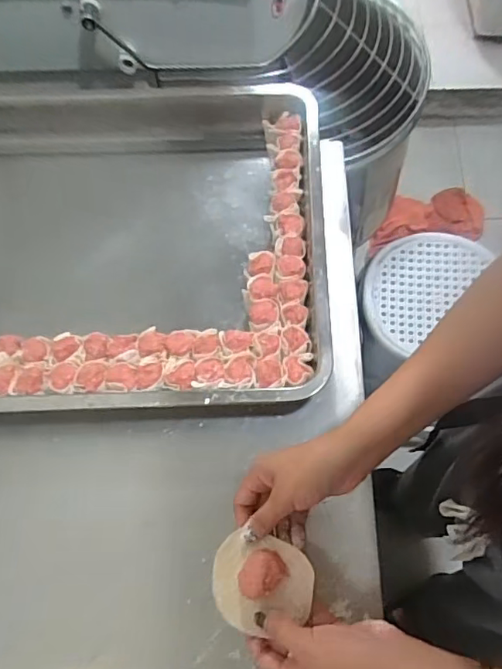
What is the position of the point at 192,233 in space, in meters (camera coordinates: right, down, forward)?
(-0.064, -0.111, 0.667)

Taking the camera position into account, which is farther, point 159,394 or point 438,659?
point 159,394

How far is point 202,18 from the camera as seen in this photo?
0.781 m

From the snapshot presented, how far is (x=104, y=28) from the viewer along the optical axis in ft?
2.593

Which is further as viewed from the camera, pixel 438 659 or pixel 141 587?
pixel 141 587

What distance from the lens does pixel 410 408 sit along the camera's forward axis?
1.289 feet

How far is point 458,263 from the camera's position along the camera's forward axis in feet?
3.182

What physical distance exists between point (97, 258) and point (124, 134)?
16.8 cm

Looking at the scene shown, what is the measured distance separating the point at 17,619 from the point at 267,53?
767 millimetres

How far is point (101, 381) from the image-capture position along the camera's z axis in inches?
21.31

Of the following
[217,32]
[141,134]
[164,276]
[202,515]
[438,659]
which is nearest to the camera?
[438,659]

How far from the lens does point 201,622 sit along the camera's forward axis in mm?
458

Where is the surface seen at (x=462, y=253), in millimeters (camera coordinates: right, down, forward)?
(396, -142, 975)

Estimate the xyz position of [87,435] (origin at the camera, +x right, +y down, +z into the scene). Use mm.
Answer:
(-160, 107, 556)

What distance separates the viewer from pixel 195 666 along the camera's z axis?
17.41 inches

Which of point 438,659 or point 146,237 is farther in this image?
point 146,237

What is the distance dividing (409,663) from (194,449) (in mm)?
279

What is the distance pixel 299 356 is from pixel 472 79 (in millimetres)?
1535

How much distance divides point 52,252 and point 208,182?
7.85 inches

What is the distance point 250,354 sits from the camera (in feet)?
1.759

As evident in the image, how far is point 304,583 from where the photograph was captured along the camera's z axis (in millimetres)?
412

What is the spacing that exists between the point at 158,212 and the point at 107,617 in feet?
1.468

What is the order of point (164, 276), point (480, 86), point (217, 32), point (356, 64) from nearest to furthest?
1. point (164, 276)
2. point (217, 32)
3. point (356, 64)
4. point (480, 86)
